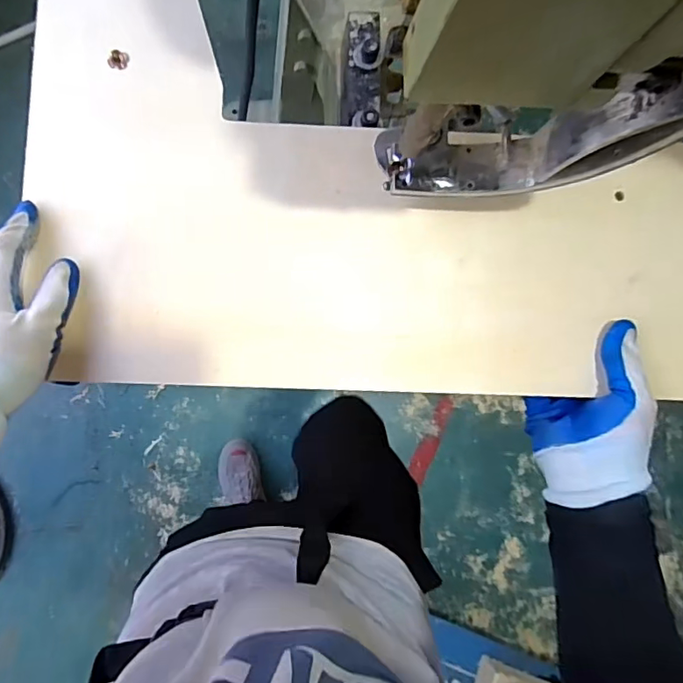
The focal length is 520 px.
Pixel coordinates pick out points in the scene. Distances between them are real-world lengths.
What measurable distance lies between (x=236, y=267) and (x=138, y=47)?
20.5 cm

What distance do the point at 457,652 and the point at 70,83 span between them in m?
1.379

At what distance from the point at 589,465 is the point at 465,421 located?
103.8 cm

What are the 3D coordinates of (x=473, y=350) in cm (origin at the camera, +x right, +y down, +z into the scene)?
(10.3, 0.6, 44.8)

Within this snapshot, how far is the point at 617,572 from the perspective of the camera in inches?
16.28

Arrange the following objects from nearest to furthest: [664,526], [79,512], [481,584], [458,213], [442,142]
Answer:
[442,142]
[458,213]
[79,512]
[481,584]
[664,526]

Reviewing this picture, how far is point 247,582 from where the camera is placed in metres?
0.517

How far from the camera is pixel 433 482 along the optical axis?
4.818 feet

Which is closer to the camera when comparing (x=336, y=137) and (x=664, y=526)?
(x=336, y=137)

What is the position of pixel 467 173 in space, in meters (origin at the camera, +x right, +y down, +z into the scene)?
(0.093, -0.129, 0.413)

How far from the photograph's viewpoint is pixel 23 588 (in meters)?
1.255

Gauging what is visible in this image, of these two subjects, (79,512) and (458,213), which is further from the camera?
(79,512)

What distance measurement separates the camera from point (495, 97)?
0.254m

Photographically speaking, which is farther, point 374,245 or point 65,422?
point 65,422

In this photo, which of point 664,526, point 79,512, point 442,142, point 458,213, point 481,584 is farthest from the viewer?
point 664,526

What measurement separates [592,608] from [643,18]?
1.220 ft

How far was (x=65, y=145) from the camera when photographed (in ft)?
1.301

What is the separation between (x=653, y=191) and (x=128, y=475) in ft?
4.127

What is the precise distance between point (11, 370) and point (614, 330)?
46.3 cm

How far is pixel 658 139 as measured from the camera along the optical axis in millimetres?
344

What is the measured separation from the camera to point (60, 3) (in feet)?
1.306

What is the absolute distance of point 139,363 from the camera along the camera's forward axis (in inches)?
15.80

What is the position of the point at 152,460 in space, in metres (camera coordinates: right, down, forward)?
(-0.503, 0.313, 1.330)
